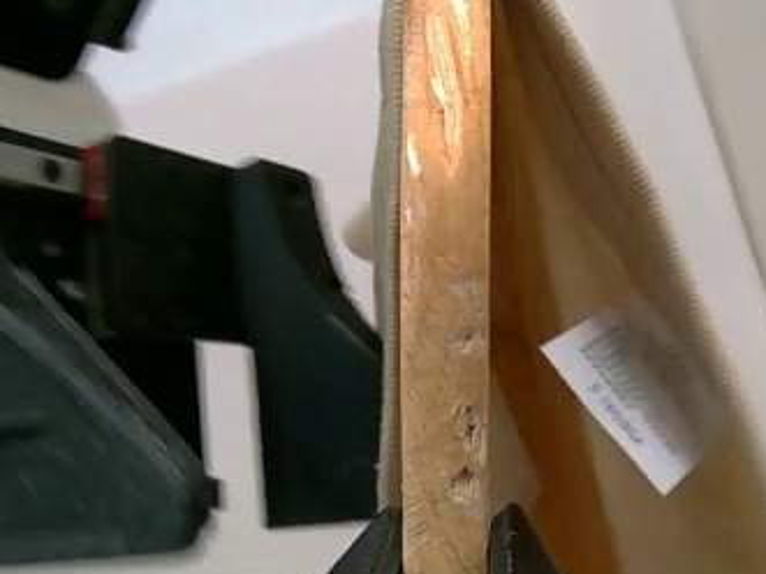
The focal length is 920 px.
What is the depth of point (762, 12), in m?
0.771
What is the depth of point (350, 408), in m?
0.222
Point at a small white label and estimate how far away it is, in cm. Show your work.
Pixel: (623, 359)
Opposite edges: (601, 423), (688, 355)
Size in the image = √((688 − 601)² + (423 − 355)²) = 110 px
Real size ≈ 2.1 cm
Distance = focal length × real size ÷ size in the image = 920 × 2.1 ÷ 110 = 17.6 cm
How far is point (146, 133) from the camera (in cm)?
69.1
